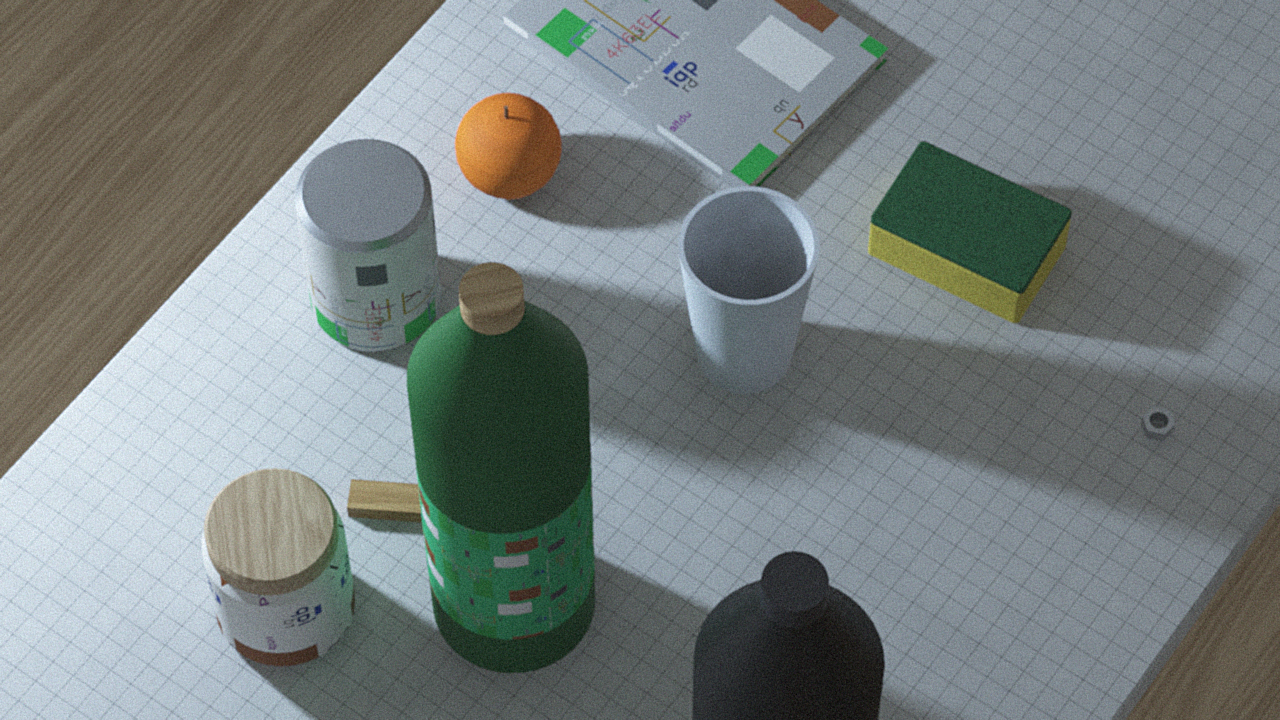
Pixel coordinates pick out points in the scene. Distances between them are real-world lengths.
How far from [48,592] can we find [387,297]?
243 millimetres

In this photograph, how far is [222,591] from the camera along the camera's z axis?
1.822m

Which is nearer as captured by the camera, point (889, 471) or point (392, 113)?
point (889, 471)

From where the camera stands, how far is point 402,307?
1948mm

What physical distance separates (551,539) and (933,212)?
34.8cm

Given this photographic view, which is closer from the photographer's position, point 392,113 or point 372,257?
point 372,257

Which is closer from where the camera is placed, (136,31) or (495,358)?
(495,358)

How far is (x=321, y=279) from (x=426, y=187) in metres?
0.080

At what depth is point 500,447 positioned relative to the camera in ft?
5.505

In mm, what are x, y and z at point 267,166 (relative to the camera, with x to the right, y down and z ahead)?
(-321, -167, 3049)

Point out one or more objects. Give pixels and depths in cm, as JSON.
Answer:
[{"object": "cup", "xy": [747, 265], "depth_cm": 195.6}, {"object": "book", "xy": [710, 70], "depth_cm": 206.8}]

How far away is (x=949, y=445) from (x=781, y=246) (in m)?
0.145

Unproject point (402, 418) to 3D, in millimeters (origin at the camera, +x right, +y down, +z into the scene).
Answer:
(-132, 32, 1961)

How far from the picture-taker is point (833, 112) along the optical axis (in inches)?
81.36

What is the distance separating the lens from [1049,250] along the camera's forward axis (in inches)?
77.75

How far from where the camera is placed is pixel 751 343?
1.910 meters

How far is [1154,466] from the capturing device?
6.375 ft

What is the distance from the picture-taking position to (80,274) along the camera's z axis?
117.80 inches
